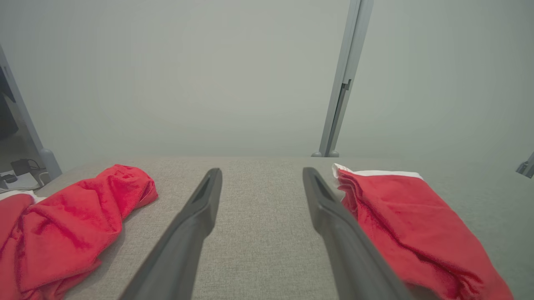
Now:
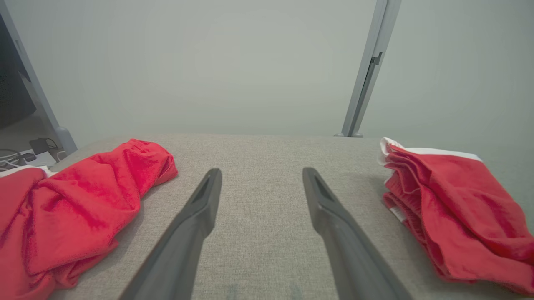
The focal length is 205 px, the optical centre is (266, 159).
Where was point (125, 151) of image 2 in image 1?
[109, 177]
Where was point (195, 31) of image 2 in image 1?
[179, 61]
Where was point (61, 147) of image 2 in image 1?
[44, 168]
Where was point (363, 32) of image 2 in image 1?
[333, 62]
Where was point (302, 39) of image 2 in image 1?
[278, 68]
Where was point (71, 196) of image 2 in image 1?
[58, 220]
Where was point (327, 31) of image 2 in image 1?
[300, 61]
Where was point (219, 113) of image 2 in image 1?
[202, 135]
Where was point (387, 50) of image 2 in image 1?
[355, 77]
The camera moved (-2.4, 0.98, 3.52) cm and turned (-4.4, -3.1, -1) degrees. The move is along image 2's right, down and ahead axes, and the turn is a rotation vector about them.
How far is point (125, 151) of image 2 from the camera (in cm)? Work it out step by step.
Same point in image 1: (109, 177)
Lens distortion: small
Without the rotation = (109, 177) rotated by (4.4, 3.1, 1) degrees = (126, 158)
Shift in y = 158 - 151 = 7 px, too small to triangulate
Depth ~ 24.6 cm
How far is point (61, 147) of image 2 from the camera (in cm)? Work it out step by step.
Same point in image 1: (44, 168)
Lens distortion: too large to triangulate
Depth ~ 70.6 cm
